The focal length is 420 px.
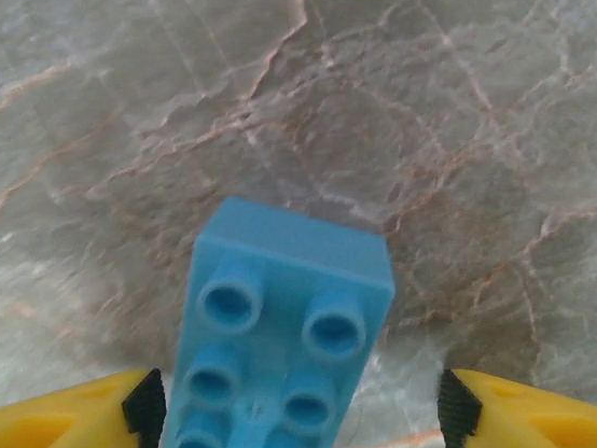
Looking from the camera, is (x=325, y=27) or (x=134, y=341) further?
(x=134, y=341)

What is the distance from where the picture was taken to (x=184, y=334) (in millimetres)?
70

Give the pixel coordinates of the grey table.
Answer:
[435,105]

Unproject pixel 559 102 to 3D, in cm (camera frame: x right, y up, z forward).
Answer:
(4.3, 2.0, 6.9)

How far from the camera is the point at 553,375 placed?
0.293 feet

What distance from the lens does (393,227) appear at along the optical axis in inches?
3.16

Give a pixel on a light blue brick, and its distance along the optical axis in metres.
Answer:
(285, 341), 0.068 metres

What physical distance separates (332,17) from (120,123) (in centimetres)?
4.2

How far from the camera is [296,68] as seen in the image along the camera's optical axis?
0.07 meters

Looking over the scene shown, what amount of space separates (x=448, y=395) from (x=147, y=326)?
0.07 meters

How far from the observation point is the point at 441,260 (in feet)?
0.27

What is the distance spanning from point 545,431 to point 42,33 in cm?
10.9

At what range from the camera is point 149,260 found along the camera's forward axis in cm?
8.8

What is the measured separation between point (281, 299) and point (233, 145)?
3.0 cm

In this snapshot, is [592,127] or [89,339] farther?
[89,339]

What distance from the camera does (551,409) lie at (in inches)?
2.76

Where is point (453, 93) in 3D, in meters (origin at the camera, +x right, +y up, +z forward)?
(0.026, 0.022, 0.070)

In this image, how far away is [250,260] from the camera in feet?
0.21
